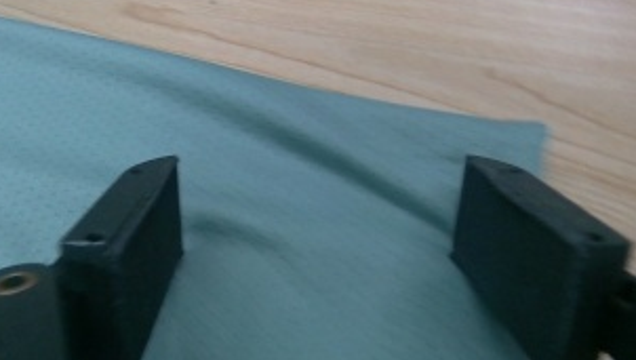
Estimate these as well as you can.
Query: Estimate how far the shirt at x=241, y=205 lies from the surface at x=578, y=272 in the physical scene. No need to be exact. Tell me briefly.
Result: The surface at x=578, y=272 and the shirt at x=241, y=205 sit about 3 inches from each other.
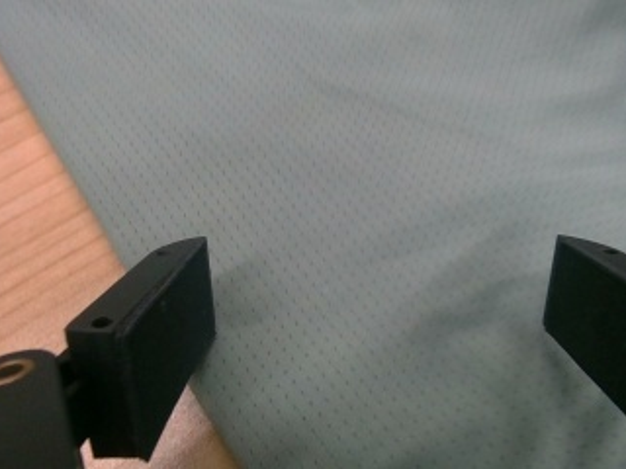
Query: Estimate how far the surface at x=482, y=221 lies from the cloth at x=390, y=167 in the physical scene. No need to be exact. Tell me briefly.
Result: The cloth at x=390, y=167 and the surface at x=482, y=221 sit about 1 inch from each other.
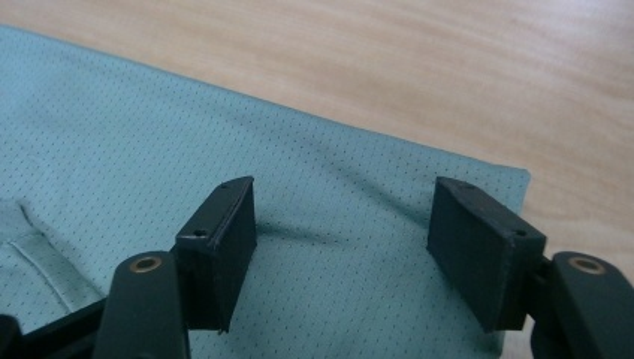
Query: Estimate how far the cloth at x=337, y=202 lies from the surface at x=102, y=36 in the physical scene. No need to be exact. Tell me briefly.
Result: The surface at x=102, y=36 and the cloth at x=337, y=202 sit about 5 inches from each other.
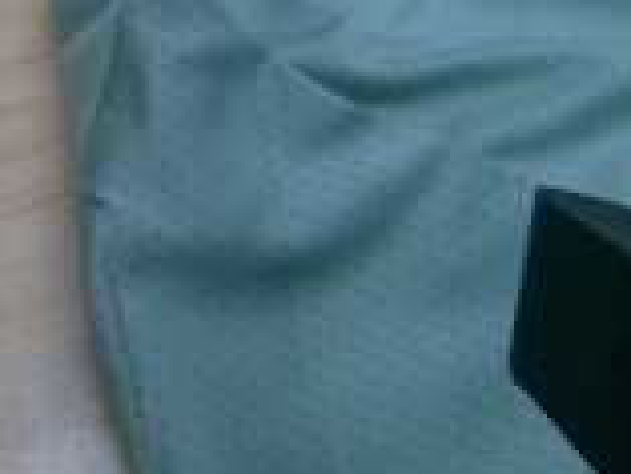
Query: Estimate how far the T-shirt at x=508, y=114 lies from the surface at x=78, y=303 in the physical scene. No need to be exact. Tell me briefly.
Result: The surface at x=78, y=303 and the T-shirt at x=508, y=114 sit about 3 inches from each other.
